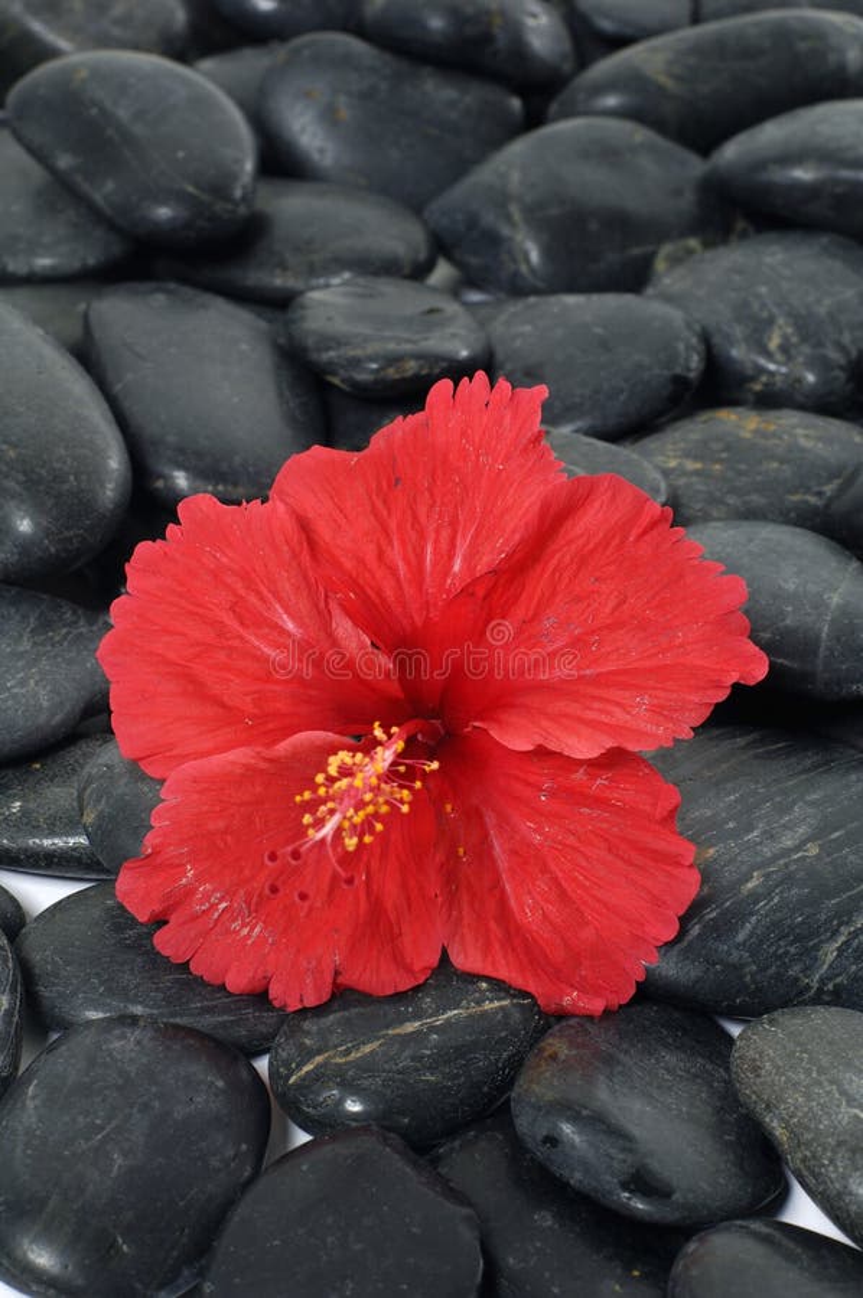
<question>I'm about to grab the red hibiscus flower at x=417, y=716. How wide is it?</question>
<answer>0.103m</answer>
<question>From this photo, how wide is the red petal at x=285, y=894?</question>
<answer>0.048m</answer>
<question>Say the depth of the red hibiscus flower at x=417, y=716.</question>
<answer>0.365m</answer>
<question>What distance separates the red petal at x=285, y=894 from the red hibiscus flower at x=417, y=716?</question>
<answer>0.038m</answer>
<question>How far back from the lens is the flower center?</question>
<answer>0.339m</answer>
